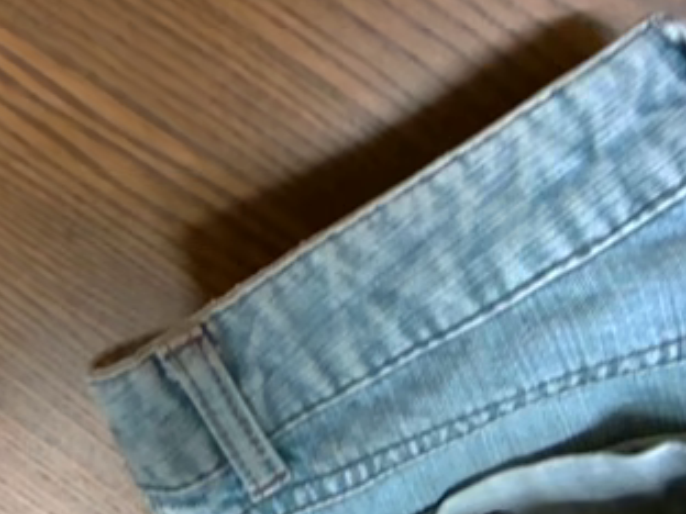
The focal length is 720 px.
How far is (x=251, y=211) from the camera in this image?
230 millimetres

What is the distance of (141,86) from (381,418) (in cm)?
12.5

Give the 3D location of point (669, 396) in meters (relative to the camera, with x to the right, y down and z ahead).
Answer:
(0.080, 0.035, 0.194)

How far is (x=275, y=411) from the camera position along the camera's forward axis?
185 millimetres

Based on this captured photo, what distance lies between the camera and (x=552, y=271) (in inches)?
7.23

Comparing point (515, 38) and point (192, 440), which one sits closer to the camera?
point (192, 440)

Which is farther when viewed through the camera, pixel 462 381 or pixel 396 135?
pixel 396 135

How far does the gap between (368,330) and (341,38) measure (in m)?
0.094

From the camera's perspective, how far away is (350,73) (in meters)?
0.226

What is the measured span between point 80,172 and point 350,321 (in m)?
0.105

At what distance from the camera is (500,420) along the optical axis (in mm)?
193

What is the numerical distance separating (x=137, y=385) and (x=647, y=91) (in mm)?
143

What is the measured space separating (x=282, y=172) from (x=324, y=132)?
0.018 meters

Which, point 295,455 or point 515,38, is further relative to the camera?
point 515,38

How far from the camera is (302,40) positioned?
223 mm

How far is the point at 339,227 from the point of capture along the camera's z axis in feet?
0.612

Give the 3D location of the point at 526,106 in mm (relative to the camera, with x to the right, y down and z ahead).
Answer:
(43, -36, 187)

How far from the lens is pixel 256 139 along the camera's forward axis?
227 mm

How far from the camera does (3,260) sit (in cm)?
22.6

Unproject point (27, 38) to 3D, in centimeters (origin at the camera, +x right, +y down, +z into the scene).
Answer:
(-10.0, -7.0, 21.5)

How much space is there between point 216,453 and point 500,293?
82 millimetres
